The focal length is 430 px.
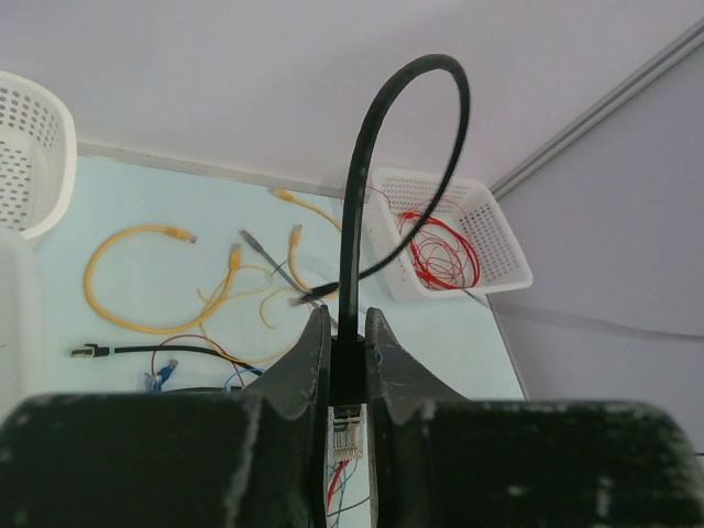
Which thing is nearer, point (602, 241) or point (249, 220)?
point (249, 220)

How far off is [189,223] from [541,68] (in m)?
0.622

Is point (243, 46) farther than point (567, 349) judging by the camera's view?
No

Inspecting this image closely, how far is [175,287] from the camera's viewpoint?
22.96 inches

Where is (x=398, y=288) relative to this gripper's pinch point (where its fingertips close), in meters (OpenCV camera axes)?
(0.077, 0.020, 0.605)

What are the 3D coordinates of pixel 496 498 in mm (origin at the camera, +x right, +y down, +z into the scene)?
(10, 16, 30)

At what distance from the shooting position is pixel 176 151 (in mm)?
682

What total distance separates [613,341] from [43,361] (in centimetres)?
86.9

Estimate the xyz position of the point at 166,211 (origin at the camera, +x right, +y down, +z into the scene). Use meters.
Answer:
(-0.279, -0.082, 0.631)

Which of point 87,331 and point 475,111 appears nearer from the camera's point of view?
point 87,331

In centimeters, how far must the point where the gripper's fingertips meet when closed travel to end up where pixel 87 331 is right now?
47.5

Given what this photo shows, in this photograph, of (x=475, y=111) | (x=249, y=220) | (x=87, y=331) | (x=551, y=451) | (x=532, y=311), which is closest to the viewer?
(x=551, y=451)

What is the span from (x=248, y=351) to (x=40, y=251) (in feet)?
0.923

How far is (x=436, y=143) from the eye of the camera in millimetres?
822

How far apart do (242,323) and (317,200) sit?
300 millimetres

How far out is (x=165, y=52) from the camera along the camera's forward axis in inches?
20.82

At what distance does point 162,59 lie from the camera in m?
0.537

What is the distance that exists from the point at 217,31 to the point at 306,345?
53.9cm

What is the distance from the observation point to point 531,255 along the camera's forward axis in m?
0.944

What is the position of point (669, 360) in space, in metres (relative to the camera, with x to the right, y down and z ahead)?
(0.533, 0.158, 0.723)

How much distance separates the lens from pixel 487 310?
93.2 cm

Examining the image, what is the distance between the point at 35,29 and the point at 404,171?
22.57 inches

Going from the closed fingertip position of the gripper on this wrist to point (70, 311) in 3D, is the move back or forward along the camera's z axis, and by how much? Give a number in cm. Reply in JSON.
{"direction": "forward", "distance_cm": 35.2}

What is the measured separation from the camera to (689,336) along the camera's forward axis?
70.4 centimetres

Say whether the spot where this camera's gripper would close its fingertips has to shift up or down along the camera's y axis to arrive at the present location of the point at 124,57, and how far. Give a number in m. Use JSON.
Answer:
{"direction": "up", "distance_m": 0.275}

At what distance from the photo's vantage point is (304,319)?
2.200 feet

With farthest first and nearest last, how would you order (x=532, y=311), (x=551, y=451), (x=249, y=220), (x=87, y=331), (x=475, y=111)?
(x=532, y=311)
(x=475, y=111)
(x=249, y=220)
(x=87, y=331)
(x=551, y=451)
